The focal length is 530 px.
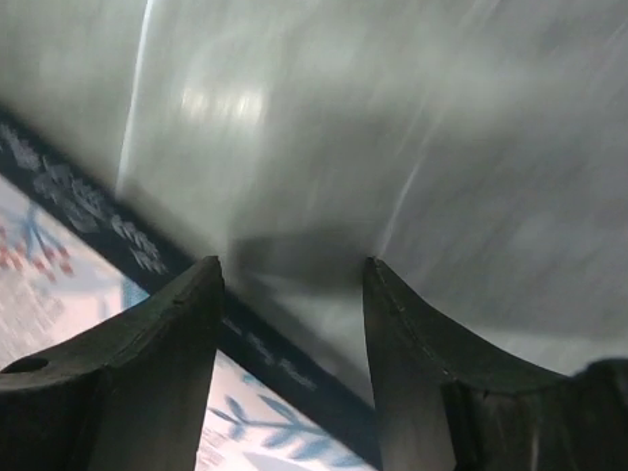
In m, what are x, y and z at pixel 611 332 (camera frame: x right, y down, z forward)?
(0.083, 0.027, 0.149)

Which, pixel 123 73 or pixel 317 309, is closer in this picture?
pixel 123 73

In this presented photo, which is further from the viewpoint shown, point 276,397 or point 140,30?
point 276,397

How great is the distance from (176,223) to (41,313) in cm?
5.8

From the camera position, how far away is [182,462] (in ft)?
0.35

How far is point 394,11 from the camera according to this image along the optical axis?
116 millimetres

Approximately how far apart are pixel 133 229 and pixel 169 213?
0.01m

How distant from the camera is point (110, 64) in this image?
0.441 feet

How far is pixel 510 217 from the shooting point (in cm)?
13.7

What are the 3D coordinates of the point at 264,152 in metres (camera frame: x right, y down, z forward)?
(-0.013, -0.022, 0.139)

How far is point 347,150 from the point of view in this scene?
0.444 ft

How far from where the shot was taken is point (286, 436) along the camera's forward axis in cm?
16.6

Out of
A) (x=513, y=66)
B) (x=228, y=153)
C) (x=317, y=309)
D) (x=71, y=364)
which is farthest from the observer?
(x=317, y=309)

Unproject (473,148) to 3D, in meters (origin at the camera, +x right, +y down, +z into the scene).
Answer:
(0.039, -0.021, 0.129)

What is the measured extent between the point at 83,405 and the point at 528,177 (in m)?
0.11

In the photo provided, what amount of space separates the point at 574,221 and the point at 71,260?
0.458 feet

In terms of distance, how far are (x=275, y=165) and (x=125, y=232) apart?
5.1cm

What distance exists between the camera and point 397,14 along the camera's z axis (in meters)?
0.12

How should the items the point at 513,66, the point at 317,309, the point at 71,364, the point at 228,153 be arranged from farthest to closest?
the point at 317,309 > the point at 228,153 > the point at 513,66 > the point at 71,364

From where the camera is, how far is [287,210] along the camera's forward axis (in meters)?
0.15

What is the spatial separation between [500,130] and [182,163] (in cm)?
8.3

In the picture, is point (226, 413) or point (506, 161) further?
point (226, 413)

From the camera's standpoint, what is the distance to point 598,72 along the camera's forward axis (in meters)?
0.12
